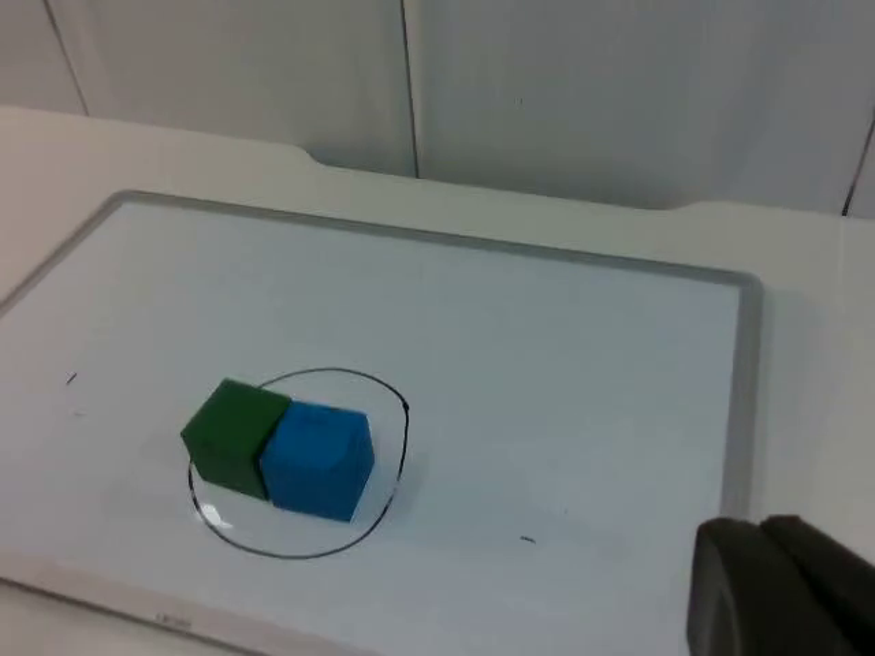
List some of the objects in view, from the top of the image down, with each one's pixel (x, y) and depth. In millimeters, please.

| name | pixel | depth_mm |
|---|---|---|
| whiteboard | [576, 418] | 561 |
| green cube | [226, 438] | 499 |
| blue cube | [317, 459] | 480 |

